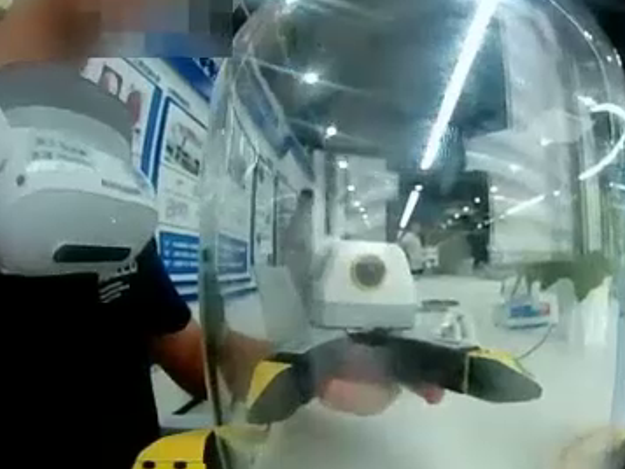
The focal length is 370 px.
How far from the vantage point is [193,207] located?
2.378m

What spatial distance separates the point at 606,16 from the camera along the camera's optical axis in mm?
1671

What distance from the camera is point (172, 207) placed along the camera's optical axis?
2.118 m

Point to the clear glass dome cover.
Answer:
[419,247]

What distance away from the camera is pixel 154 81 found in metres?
1.845

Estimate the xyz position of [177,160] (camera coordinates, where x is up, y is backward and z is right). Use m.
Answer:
(0.454, -2.166, -0.858)

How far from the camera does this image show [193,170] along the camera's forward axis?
237.1cm

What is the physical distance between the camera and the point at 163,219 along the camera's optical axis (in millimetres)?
2020

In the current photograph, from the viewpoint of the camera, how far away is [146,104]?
179.3 cm

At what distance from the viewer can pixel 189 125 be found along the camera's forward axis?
228.7 centimetres
